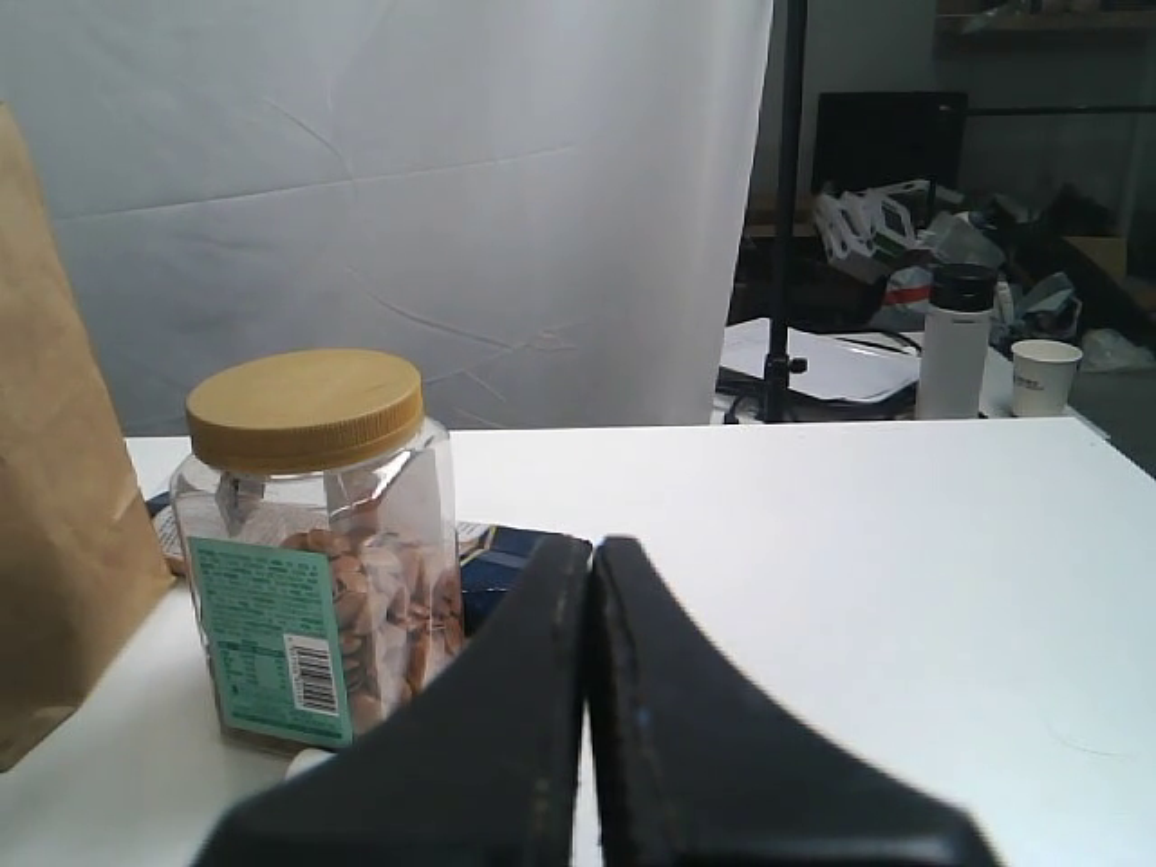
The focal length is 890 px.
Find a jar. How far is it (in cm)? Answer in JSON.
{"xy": [311, 492], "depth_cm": 35.1}
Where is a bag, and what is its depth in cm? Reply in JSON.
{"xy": [82, 568], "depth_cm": 40.1}
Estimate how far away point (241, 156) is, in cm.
95.8
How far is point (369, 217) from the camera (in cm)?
98.8
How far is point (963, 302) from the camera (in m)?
1.04
